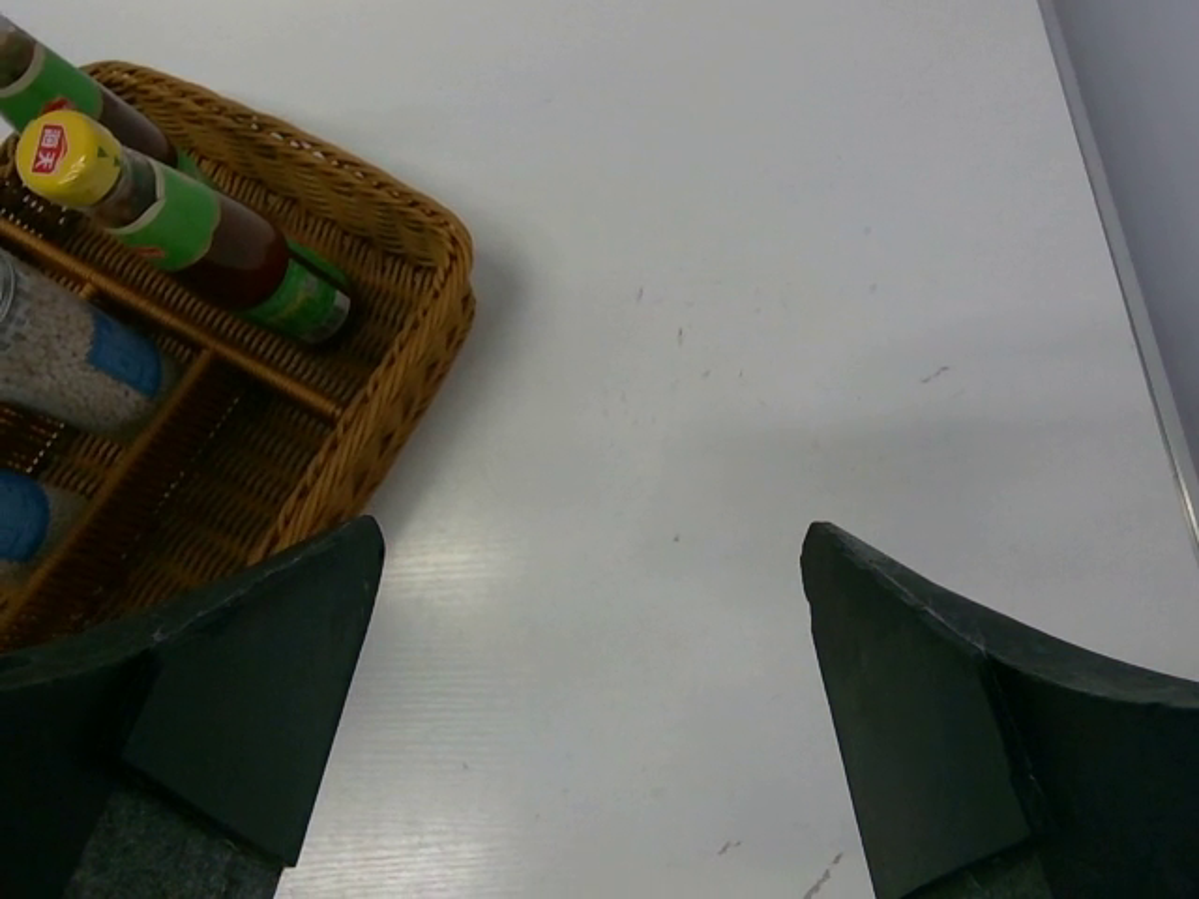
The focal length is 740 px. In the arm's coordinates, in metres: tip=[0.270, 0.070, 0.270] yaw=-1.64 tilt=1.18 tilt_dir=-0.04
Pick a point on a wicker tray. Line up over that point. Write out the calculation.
Wicker tray: pixel (276, 435)
Spot straight below the gripper: (644, 626)
Error right in the picture ≈ -0.213 m
Error up in the picture ≈ 0.108 m
Picture right, in the arm's axes = (cos(yaw), sin(yaw)) = (cos(-1.64), sin(-1.64)) = (-0.069, -0.998)
Picture up, in the arm's axes = (-sin(yaw), cos(yaw)) = (0.998, -0.069)
Move = error right × picture right + error up × picture up = -0.213 × (-0.069, -0.998) + 0.108 × (0.998, -0.069) = (0.122, 0.205) m
New position = tip + move = (0.270, 0.070) + (0.122, 0.205) = (0.392, 0.275) m
Length of the move = √(0.122² + 0.205²) = 0.239 m
Lined up before the move (within 0.02 m)? 0.239 ≥ 0.02, so no
